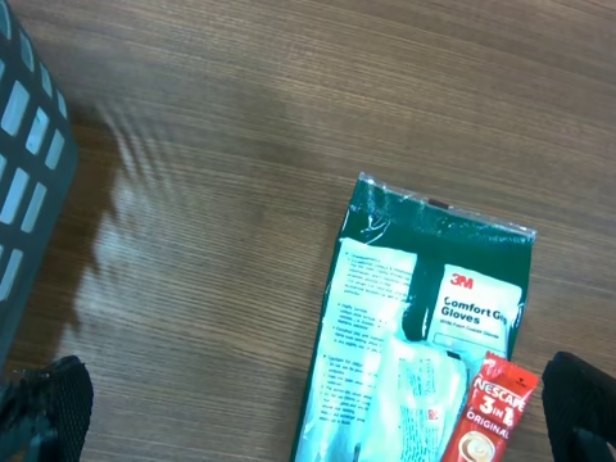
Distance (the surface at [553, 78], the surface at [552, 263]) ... 15.8 cm.
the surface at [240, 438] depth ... 25.8 cm.
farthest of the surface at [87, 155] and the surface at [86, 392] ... The surface at [87, 155].
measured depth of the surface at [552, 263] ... 30.3 cm.
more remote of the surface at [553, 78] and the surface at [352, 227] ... The surface at [553, 78].
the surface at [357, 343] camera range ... 26.2 cm.
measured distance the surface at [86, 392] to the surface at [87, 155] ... 22.9 cm.
